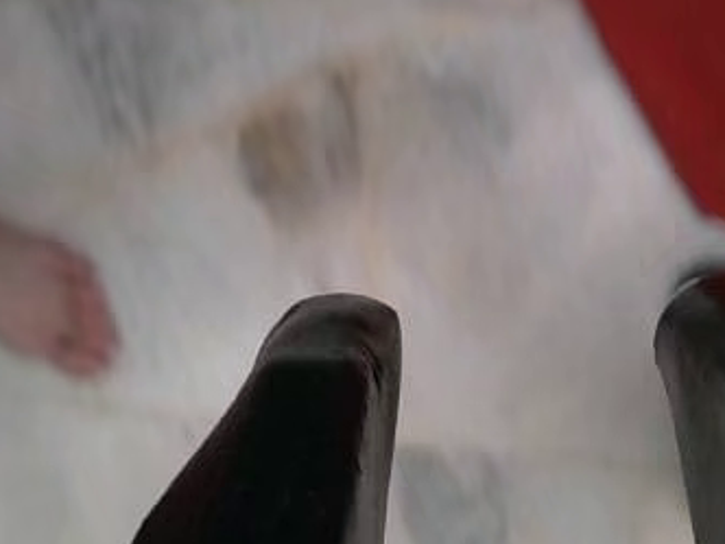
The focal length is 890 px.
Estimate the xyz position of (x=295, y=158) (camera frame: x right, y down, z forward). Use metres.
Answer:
(-0.049, -0.086, 0.689)

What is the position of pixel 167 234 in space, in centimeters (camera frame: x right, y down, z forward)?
(-14.9, -2.8, 71.8)

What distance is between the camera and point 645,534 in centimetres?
64.9

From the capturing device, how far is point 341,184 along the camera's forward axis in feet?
2.23

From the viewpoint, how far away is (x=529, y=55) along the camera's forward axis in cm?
63.8

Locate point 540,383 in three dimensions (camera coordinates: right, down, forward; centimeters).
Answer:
(13.3, 8.4, 65.7)

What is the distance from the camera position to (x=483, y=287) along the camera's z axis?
661mm

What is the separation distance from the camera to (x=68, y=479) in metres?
0.75

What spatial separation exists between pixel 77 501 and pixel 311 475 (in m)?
0.74

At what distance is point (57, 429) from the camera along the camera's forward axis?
751mm

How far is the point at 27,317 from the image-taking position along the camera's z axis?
2.385 feet

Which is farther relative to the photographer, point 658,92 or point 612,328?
point 612,328

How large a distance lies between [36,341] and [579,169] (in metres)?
0.44

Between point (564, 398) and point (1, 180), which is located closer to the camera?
point (564, 398)

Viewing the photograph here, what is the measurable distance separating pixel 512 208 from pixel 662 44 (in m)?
0.17

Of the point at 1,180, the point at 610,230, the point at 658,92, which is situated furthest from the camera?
the point at 1,180

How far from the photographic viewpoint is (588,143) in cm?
63.5

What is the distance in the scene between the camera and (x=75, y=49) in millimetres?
725

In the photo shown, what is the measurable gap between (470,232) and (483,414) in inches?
5.39

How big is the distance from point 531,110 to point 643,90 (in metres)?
0.09

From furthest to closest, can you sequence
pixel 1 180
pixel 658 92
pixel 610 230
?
pixel 1 180, pixel 610 230, pixel 658 92

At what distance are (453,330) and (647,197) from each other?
0.17m

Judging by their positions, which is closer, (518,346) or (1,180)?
(518,346)
